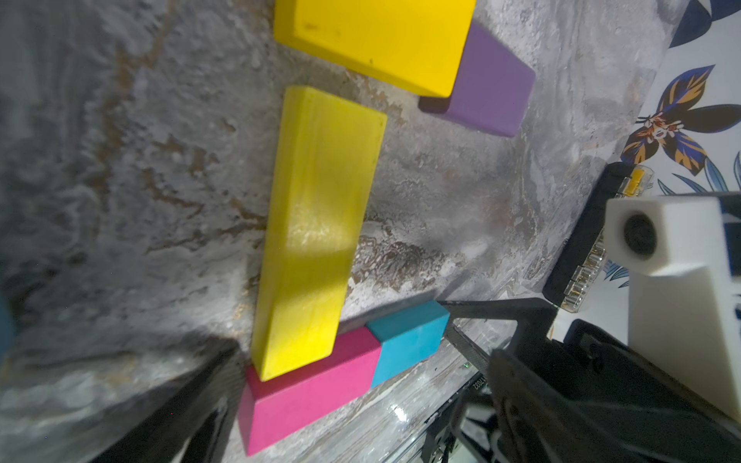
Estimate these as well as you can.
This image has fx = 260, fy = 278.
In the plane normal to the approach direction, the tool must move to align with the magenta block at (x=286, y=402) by 30 millimetres to the left and 17 millimetres down.
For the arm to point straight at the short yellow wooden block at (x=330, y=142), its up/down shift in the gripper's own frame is 74 millimetres up.
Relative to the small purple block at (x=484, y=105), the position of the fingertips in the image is lower.
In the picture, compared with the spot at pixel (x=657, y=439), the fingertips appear higher.
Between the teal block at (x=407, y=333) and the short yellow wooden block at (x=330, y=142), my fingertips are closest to the teal block.
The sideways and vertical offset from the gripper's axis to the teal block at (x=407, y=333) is 23 millimetres to the right and 26 millimetres down.
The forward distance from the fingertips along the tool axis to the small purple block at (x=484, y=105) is 55 millimetres.
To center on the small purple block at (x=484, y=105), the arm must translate right.
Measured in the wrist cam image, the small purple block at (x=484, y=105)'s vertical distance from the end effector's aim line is 79 millimetres up.
